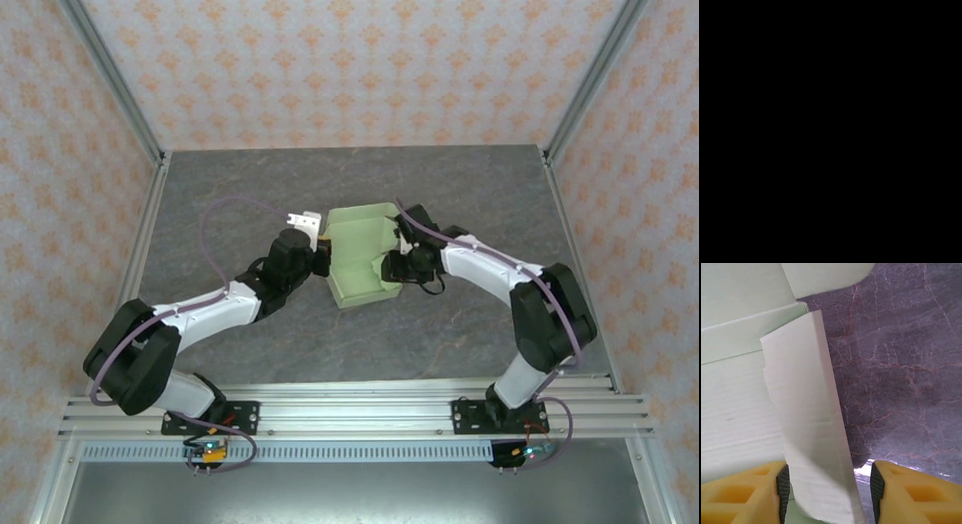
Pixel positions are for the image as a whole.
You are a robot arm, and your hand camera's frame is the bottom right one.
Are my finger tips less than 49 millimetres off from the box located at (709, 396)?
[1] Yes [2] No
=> 2
